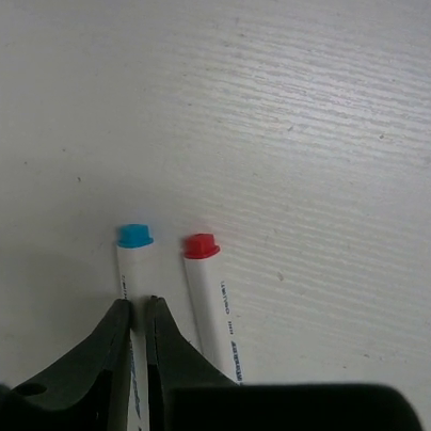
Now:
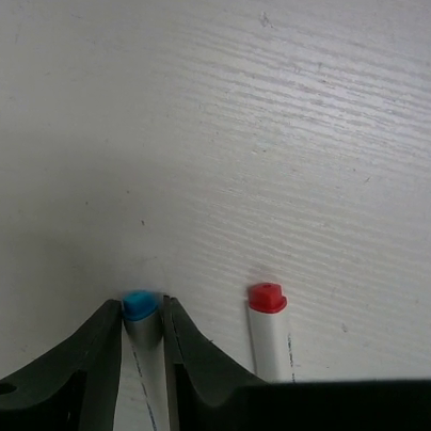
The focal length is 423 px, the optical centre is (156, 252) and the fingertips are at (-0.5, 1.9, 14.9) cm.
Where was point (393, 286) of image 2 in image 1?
[324, 232]
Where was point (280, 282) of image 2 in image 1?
[213, 232]
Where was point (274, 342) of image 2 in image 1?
[207, 288]
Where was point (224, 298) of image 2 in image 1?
[160, 250]
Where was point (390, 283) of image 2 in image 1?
[322, 229]
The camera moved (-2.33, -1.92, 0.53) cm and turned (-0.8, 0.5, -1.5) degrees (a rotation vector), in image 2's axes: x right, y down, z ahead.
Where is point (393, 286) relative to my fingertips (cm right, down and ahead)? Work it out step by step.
In image 1: (324, 232)
Lens distortion: small
Without the rotation = (324, 232) rotated by (0.8, -0.5, 1.5) degrees = (320, 231)
Parallax in x = 320 - 393 = -73 px
Pixels from centre = 320 - 156 = 164 px
Depth = (focal length * move right - pixels from centre * move ahead) / parallax = (423 * (-2.33) - 164 * 0.53) / (-73) = (-985.59 - 86.92) / (-73) = -1072.51 / (-73) = 14.7 cm
Right of the camera = (x - centre x) * depth / focal length = (393 - 156) * 14.7 / 423 = 8.2 cm
Down from the camera = (y - centre y) * depth / focal length = (286 - 252) * 14.7 / 423 = 1.2 cm
Offset = (right, down, depth) - fingertips = (8.2, 1.2, 14.7) - (-0.5, 1.9, 14.9) = (8.7, -0.7, -0.2) cm
If I closed now, would that point be between the fingertips? no
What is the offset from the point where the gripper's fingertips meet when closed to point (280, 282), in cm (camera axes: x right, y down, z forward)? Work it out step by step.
In image 1: (213, 232)
Lens distortion: small
Without the rotation = (213, 232) rotated by (0.8, -0.5, 1.5) degrees = (210, 228)
Parallax in x = 210 - 280 = -70 px
Pixels from centre = 210 - 156 = 54 px
Depth = (focal length * move right - pixels from centre * move ahead) / parallax = (423 * (-2.33) - 54 * 0.53) / (-70) = (-985.59 - 28.62) / (-70) = -1014.21 / (-70) = 14.5 cm
Right of the camera = (x - centre x) * depth / focal length = (280 - 156) * 14.5 / 423 = 4.3 cm
Down from the camera = (y - centre y) * depth / focal length = (282 - 252) * 14.5 / 423 = 1.0 cm
Offset = (right, down, depth) - fingertips = (4.3, 1.0, 14.5) - (-0.5, 1.9, 14.9) = (4.8, -0.9, -0.4) cm
If I closed now, would that point be between the fingertips? maybe
